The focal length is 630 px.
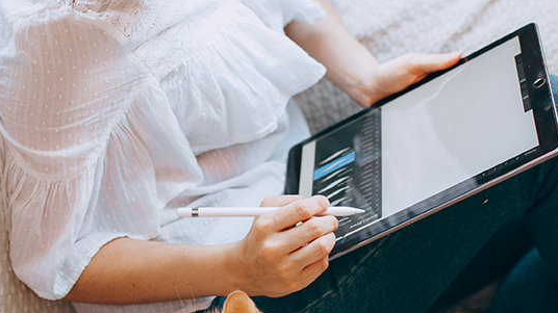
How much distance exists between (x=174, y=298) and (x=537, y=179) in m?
0.51

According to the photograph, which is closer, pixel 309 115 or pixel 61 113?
pixel 61 113

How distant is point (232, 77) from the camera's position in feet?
2.88

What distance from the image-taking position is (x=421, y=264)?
0.86 metres

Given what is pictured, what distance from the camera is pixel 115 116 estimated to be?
776mm

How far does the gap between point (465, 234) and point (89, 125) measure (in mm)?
510

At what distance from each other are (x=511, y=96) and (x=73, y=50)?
0.53m

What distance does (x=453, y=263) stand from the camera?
0.89 metres

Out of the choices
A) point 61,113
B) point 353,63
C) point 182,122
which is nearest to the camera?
point 61,113

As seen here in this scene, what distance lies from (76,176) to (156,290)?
18 cm

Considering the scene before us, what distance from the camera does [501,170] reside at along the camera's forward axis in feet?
2.42

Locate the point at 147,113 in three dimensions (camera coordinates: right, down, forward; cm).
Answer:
(-17, -5, 81)

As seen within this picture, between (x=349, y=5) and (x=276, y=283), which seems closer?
(x=276, y=283)

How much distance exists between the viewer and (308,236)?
0.71 m

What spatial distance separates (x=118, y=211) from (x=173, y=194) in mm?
79

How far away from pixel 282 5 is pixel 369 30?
7.6 inches

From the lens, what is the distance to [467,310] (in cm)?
109

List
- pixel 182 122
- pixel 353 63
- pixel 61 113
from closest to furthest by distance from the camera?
1. pixel 61 113
2. pixel 182 122
3. pixel 353 63

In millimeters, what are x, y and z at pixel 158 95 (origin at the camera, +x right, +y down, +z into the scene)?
(-151, -77, 802)

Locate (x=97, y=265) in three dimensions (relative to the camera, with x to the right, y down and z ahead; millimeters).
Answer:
(-228, 137, 799)

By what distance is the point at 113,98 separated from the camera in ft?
2.50

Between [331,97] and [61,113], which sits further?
[331,97]

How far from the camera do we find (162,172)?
35.1 inches
